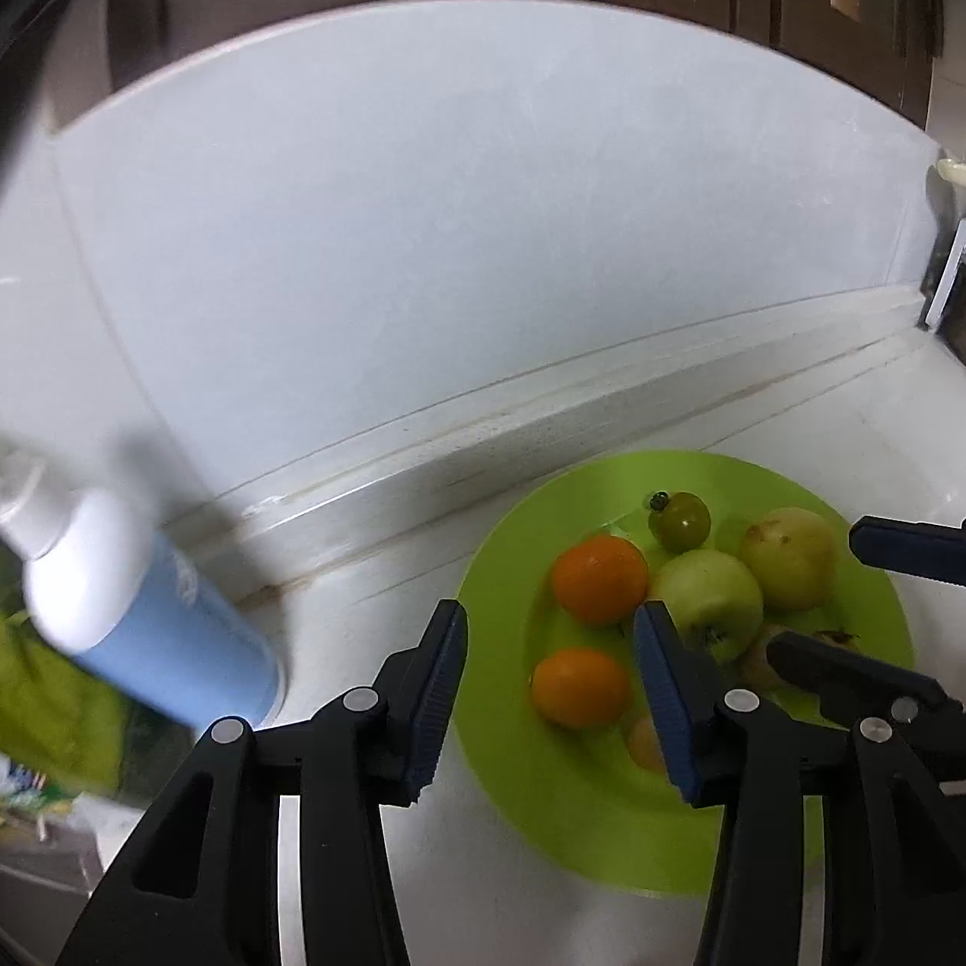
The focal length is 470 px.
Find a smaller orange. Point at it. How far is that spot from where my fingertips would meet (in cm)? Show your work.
Where the fingertips would meet: pixel (549, 615), depth ~ 13.1 cm
Smaller orange: pixel (600, 579), depth ~ 18.4 cm
Forward = object depth - fingertip depth = 18.4 - 13.1 = 5.3 cm
Right of the fingertips ~ 2.0 cm
Down from the fingertips ~ -0.1 cm
Total distance = sqrt(forward**2 + right**2 + down**2) = sqrt(5.3**2 + 2.0**2 + (-0.1)**2) = 5.7 cm
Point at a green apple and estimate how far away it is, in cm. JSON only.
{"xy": [710, 593], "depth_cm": 16.7}
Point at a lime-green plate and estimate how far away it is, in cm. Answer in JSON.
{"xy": [608, 820], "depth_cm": 14.3}
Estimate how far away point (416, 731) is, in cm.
7.2
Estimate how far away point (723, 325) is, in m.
0.282
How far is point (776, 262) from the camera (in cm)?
26.7
